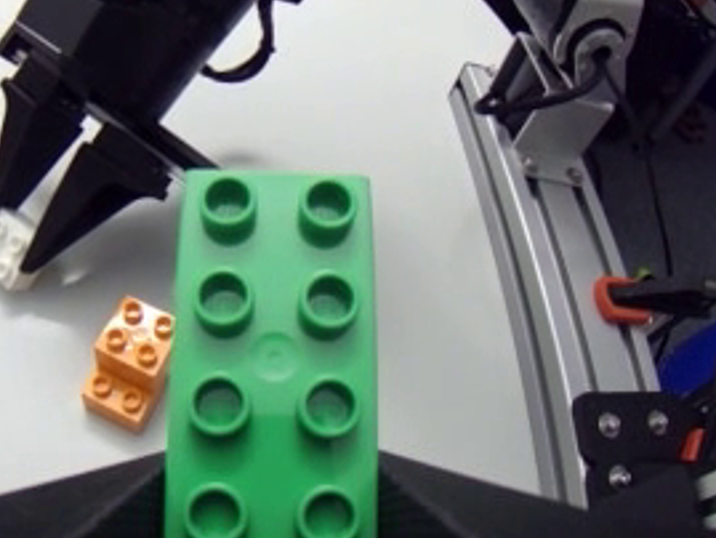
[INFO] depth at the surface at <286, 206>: 0.103 m
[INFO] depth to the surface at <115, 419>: 0.257 m
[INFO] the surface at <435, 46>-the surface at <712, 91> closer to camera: the surface at <435, 46>
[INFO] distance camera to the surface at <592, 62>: 0.342 m
